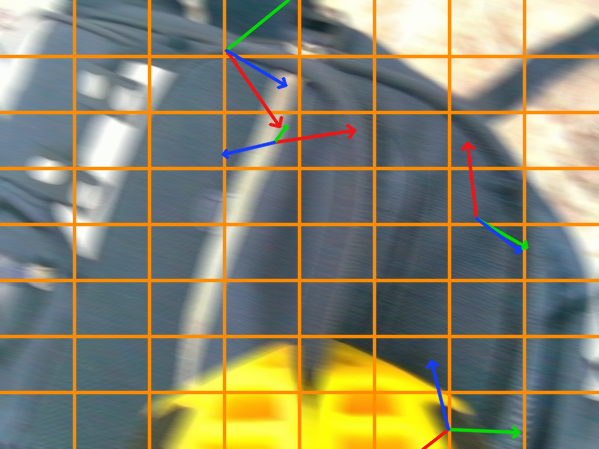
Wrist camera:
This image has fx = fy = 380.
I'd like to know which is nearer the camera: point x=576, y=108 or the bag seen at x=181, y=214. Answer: the bag seen at x=181, y=214
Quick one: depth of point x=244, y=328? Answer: 113mm
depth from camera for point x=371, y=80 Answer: 118mm
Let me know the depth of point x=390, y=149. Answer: 103mm
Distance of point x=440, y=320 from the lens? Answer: 99mm
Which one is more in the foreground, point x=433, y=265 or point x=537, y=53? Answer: point x=433, y=265
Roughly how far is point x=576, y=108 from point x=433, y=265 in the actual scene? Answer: 200mm
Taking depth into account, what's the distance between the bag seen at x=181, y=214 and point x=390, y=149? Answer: 77mm
